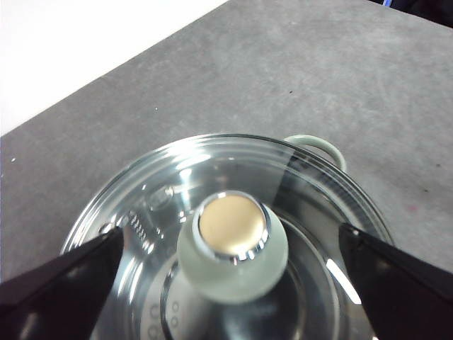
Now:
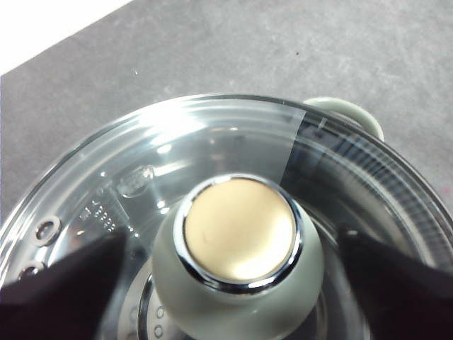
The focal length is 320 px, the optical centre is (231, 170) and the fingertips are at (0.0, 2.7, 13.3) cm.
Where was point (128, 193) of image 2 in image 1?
[154, 206]
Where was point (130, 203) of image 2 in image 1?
[157, 213]
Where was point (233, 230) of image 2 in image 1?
[229, 225]
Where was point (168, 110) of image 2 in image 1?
[186, 145]
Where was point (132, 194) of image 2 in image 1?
[157, 207]
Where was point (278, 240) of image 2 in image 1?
[255, 231]
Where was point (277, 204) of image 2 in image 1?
[255, 210]
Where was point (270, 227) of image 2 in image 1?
[250, 224]
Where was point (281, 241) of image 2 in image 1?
[256, 232]
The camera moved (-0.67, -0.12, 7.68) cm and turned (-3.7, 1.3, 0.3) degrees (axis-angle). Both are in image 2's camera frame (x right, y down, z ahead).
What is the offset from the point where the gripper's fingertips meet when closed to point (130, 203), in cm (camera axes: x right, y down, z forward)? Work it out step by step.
Same point in image 1: (157, 213)
Lens distortion: small
Without the rotation = (157, 213) rotated by (3.7, -1.3, -0.3) degrees = (150, 193)
Disparity in x = 150 − 130 = 20 px
Pixels from centre = 150 − 231 = -81 px
Depth = (focal length × move right − pixels from centre × move ahead) ÷ disparity = (320 × (-0.67) − (-81) × 7.68) ÷ 20 = (-214.4 − (-622.08)) ÷ 20 = 407.68 ÷ 20 = 20.4 cm
Right of the camera = (x − centre x) × depth ÷ focal length = (130 − 231) × 20.4 ÷ 320 = -6.4 cm
Down from the camera = (y − centre y) × depth ÷ focal length = (203 − 170) × 20.4 ÷ 320 = 2.1 cm
Offset = (right, down, depth) − fingertips = (-6.4, 2.1, 20.4) − (0.0, 2.7, 13.3) = (-6.4, -0.6, 7.1) cm
If I closed now, would that point be between the fingertips? no
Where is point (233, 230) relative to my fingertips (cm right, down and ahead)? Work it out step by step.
Same point in image 1: (229, 225)
Lens distortion: small
Without the rotation = (229, 225) rotated by (3.7, -1.3, -0.3) degrees = (222, 204)
Disparity in y = 204 − 230 = -26 px
Pixels from centre = 204 − 170 = 34 px
Depth = (focal length × move down − pixels from centre × move ahead) ÷ disparity = (320 × (-0.12) − 34 × 7.68) ÷ (-26) = (-38.4 − 261.12) ÷ (-26) = -299.52 ÷ (-26) = 11.5 cm
Right of the camera = (x − centre x) × depth ÷ focal length = (233 − 231) × 11.5 ÷ 320 = 0.1 cm
Down from the camera = (y − centre y) × depth ÷ focal length = (230 − 170) × 11.5 ÷ 320 = 2.2 cm
Offset = (right, down, depth) − fingertips = (0.1, 2.2, 11.5) − (0.0, 2.7, 13.3) = (0.1, -0.5, -1.8) cm
If I closed now, would that point be between the fingertips? maybe
